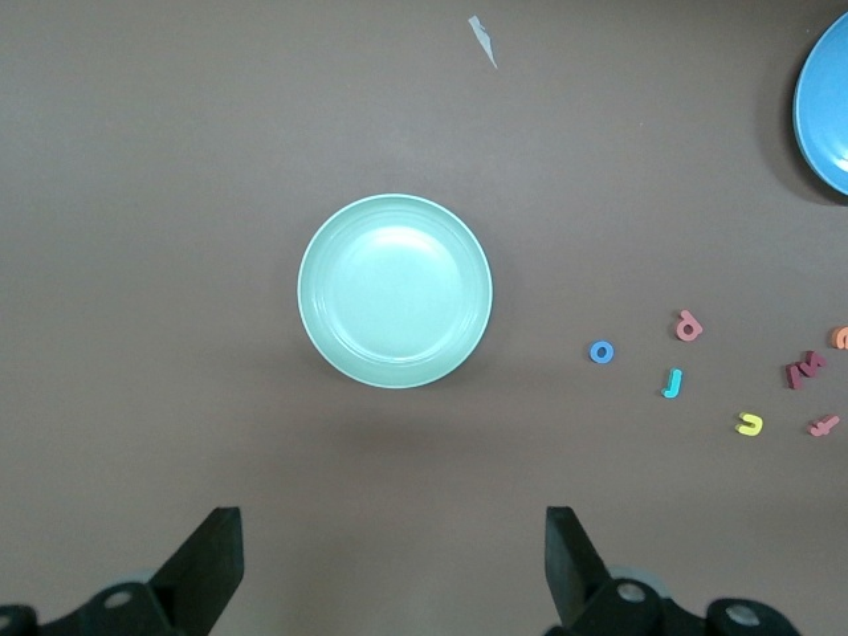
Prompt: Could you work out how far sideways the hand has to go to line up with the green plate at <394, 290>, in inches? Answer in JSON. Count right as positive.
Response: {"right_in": -1}

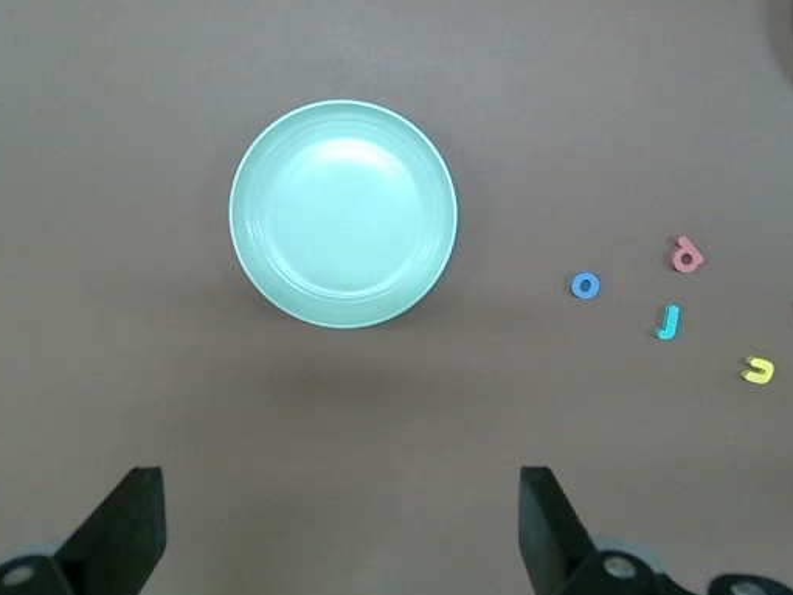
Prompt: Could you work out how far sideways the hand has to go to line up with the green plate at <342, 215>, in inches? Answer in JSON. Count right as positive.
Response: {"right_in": -1}

